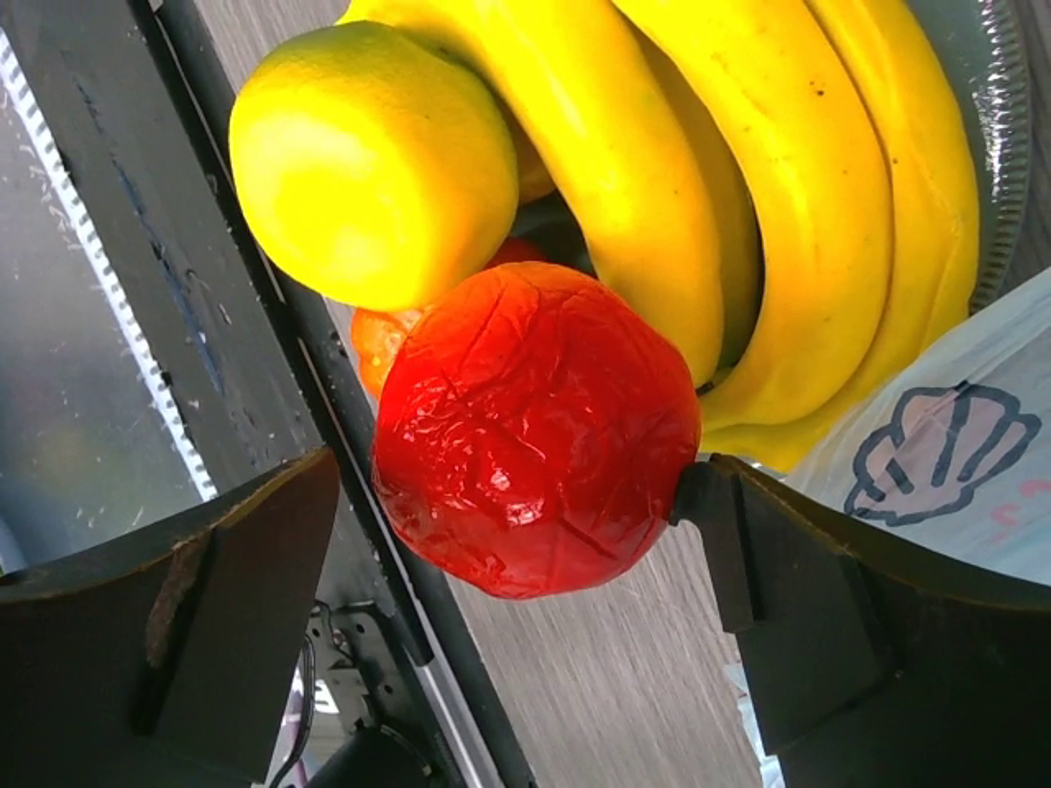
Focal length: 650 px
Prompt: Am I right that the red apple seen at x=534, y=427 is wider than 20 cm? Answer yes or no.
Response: No

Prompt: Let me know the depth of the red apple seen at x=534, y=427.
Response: Approximately 12.6 cm

